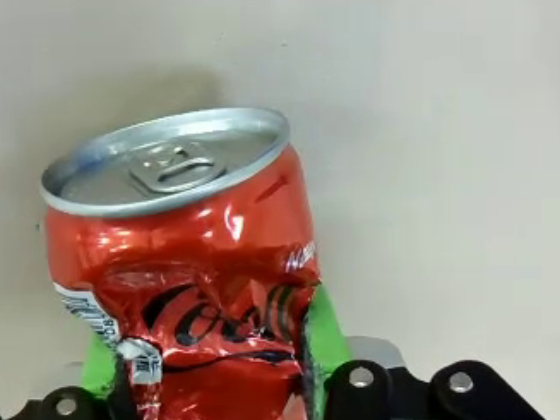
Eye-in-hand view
> Give me the range from the camera to the spot at pixel 516,21.
6.6 in
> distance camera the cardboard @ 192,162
I can't find the cardboard in this picture.
> If you stretched a string from the spot at pixel 170,170 straight to the spot at pixel 125,198, how long would it be?
0.4 in
> Need depth of the can @ 182,299 from the camera.
4.5 in
